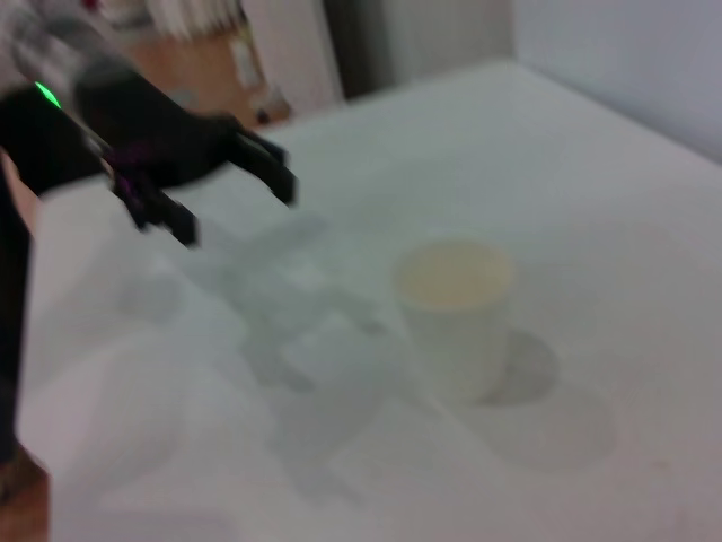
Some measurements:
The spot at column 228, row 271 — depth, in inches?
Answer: 23.4 inches.
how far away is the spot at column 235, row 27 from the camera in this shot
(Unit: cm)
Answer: 373.5 centimeters.
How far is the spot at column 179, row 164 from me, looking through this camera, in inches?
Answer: 15.5 inches.
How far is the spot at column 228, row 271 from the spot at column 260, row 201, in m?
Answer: 0.121 meters.
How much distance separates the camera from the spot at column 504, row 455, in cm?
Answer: 39.3 centimeters.
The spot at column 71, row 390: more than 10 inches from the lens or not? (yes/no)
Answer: Yes.
